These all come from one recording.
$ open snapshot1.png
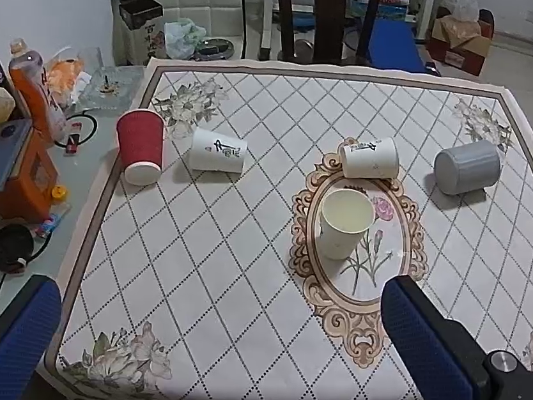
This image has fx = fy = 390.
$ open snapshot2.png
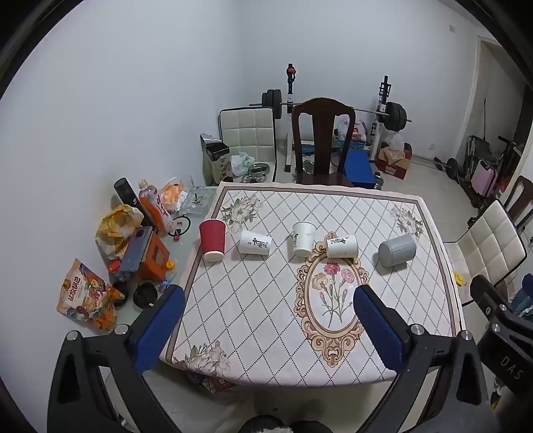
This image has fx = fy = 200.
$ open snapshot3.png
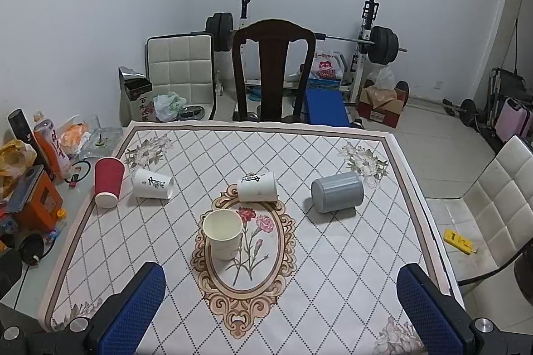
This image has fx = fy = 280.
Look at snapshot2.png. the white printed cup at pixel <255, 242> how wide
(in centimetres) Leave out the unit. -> 6.4
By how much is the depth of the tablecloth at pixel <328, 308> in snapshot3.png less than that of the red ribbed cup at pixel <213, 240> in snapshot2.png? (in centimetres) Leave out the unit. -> 10.1
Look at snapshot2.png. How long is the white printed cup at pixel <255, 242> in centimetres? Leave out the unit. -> 9.2
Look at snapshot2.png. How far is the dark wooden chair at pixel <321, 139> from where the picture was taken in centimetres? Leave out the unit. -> 123.9
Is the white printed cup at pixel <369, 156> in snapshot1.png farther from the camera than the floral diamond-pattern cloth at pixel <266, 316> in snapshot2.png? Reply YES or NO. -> YES
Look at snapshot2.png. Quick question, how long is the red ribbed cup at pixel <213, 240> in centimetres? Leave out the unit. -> 13.3
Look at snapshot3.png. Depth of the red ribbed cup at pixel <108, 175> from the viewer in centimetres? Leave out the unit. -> 60.0
